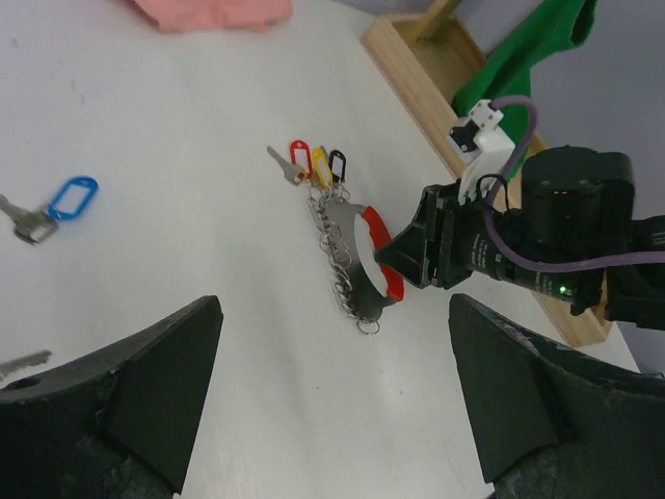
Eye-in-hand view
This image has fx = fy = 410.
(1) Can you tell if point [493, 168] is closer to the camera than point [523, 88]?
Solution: yes
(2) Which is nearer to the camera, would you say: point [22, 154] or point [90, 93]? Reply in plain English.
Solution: Of point [22, 154] and point [90, 93], nearest the camera position is point [22, 154].
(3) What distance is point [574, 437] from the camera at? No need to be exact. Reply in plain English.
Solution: The camera depth at point [574, 437] is 7 cm.
